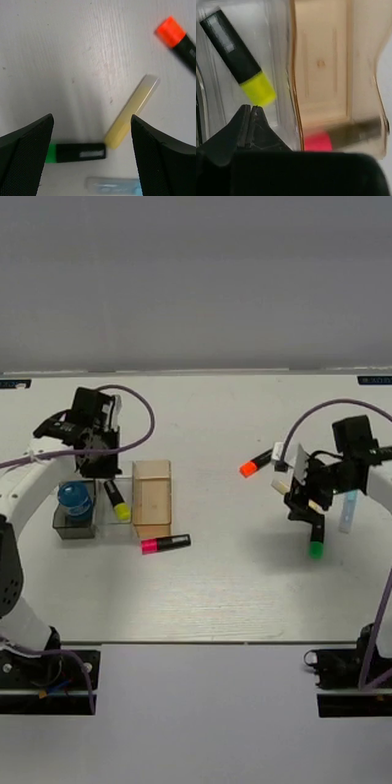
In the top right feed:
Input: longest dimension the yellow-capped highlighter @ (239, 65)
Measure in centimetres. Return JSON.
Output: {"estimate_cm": 10.4}
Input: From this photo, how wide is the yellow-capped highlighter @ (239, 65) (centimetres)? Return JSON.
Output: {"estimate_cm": 2.6}
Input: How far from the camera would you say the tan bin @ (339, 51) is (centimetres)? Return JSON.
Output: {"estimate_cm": 25.4}
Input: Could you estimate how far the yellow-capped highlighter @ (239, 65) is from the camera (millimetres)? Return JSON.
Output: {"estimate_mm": 233}
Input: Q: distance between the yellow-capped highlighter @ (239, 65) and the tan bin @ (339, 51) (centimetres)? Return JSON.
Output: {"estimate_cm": 10.7}
